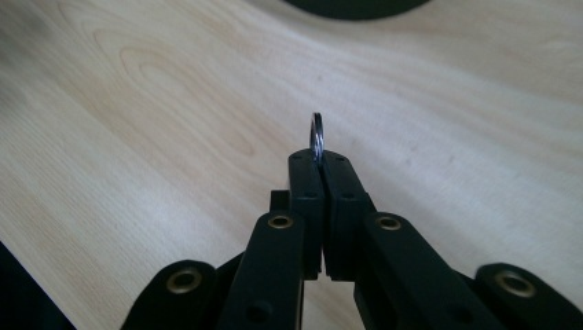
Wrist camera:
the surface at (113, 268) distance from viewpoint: 166 millimeters
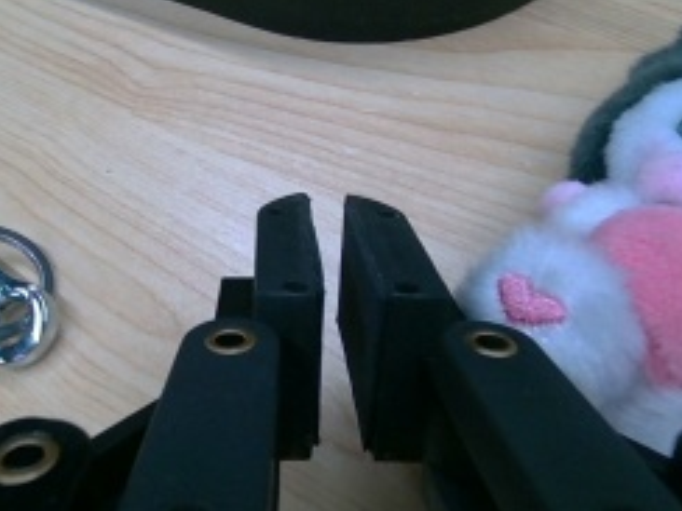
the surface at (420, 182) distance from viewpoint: 151 millimeters
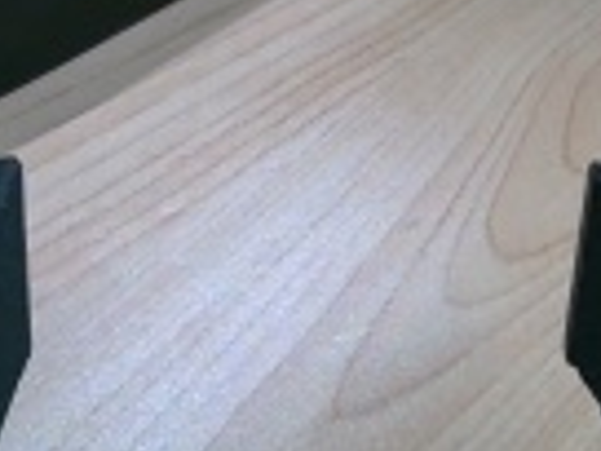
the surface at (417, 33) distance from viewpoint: 217 millimeters
